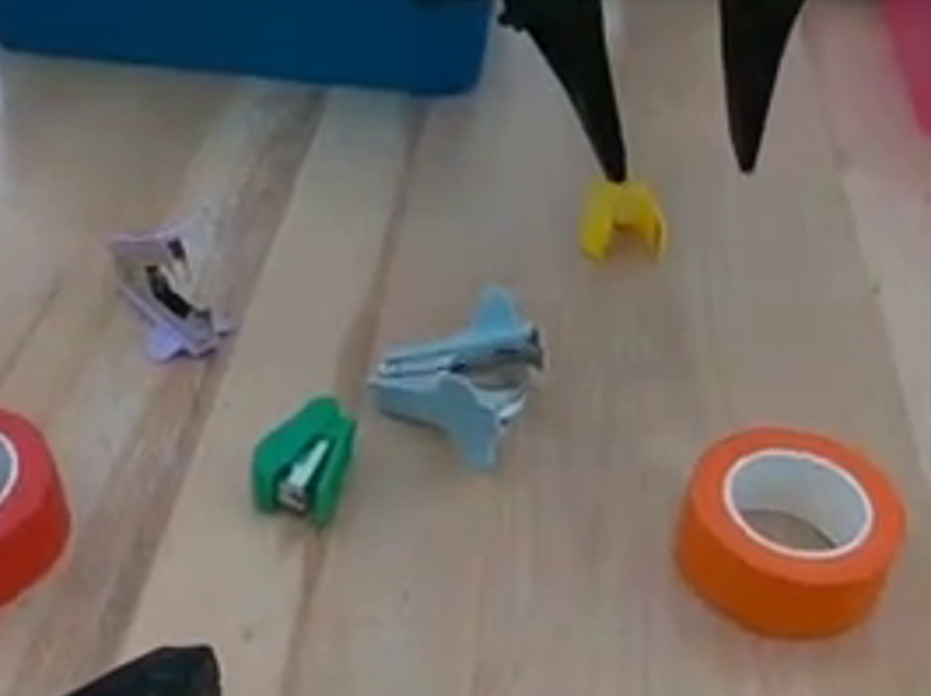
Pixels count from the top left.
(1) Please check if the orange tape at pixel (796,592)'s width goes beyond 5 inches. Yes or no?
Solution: No.
